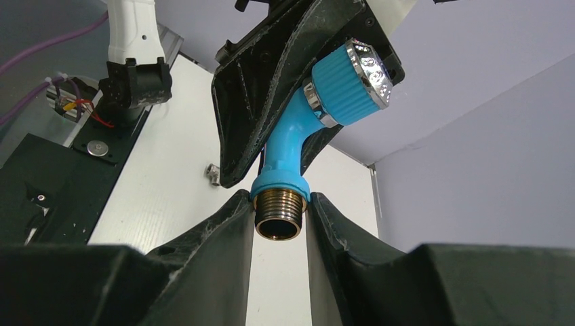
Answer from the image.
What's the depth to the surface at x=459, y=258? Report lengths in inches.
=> 1.3 in
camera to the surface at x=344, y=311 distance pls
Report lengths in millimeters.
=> 62 mm
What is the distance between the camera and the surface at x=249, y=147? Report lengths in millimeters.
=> 150 mm
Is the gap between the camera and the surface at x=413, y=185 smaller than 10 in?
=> no
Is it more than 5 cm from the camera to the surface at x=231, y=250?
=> yes
